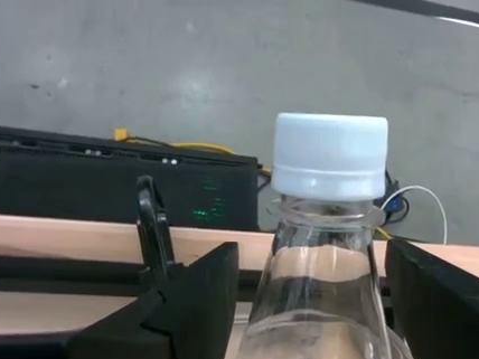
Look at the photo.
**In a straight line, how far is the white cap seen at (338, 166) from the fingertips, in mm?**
about 29 mm

